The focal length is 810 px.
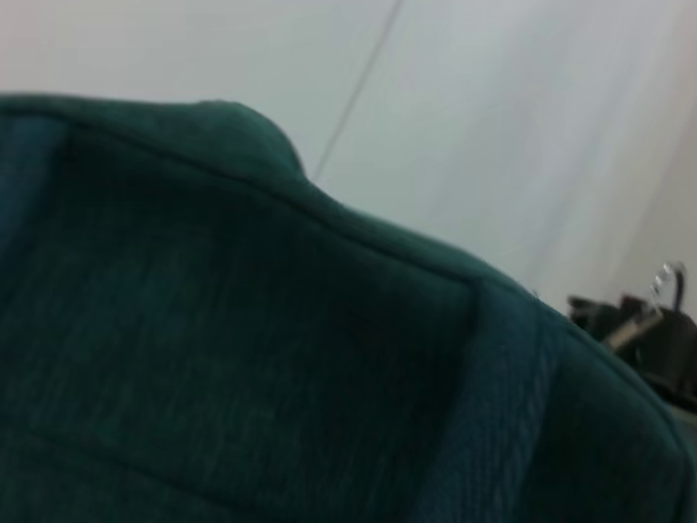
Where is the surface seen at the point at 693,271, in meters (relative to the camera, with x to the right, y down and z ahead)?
(0.682, 0.019, 1.638)

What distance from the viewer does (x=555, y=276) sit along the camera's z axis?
1368 millimetres

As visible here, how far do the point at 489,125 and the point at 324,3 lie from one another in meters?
0.365

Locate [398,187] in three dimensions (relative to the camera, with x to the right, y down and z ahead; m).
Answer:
(0.053, -0.078, 0.849)

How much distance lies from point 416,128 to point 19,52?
452mm

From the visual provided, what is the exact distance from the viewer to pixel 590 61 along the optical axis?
112.4 centimetres

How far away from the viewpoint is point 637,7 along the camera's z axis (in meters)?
1.188

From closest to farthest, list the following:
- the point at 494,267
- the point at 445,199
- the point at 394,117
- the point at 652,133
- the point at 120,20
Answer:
1. the point at 120,20
2. the point at 394,117
3. the point at 445,199
4. the point at 494,267
5. the point at 652,133

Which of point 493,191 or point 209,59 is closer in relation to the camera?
point 209,59

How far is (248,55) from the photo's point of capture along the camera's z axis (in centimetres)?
60.1

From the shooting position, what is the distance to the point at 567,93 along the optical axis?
1.105 metres

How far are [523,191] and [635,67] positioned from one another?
33.2cm

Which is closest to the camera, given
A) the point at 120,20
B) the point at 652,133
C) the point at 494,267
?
the point at 120,20

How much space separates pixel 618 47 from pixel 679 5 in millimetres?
230

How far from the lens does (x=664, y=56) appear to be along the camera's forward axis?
1.372 m

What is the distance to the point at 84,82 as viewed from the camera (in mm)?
499

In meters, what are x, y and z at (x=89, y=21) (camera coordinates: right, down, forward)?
(-0.156, -0.145, 0.485)

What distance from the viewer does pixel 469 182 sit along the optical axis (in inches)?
38.41

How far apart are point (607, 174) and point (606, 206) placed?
0.082m

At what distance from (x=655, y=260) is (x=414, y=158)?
0.995m

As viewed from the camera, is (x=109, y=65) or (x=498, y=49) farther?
(x=498, y=49)

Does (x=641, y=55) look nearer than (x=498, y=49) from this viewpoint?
No

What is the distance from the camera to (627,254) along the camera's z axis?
5.546 feet
